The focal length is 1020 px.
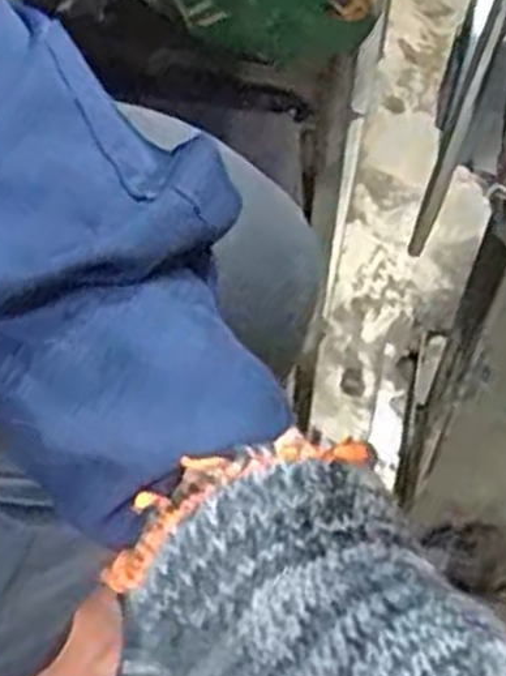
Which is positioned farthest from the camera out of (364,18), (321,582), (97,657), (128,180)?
(97,657)

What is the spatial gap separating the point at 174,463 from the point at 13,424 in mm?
45

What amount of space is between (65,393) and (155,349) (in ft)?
0.084

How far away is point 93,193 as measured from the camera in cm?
28.6

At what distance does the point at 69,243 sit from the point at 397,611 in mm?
124

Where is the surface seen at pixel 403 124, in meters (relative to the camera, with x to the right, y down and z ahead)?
(0.203, -0.286, 1.338)

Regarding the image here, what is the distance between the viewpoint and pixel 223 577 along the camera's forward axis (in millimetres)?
250

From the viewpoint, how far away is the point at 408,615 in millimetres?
221

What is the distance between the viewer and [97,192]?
11.33 inches

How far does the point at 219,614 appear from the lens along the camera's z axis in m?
0.250

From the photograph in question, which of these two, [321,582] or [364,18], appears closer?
[321,582]

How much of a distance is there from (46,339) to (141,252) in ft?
0.114

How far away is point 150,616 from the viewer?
275 mm

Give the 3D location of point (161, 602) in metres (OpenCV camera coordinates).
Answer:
(-0.023, 0.063, 0.267)

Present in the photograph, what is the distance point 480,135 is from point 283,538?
32.5 cm

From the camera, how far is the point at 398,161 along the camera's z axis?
1.313 metres

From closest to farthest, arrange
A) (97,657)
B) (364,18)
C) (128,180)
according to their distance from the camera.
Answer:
(128,180)
(364,18)
(97,657)

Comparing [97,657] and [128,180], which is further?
[97,657]

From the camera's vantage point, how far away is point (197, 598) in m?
0.256

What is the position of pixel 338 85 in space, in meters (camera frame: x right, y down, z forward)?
(0.050, -0.147, 0.577)

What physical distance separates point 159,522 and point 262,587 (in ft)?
0.117

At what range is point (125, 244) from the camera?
280mm

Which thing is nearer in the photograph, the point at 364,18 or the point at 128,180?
the point at 128,180
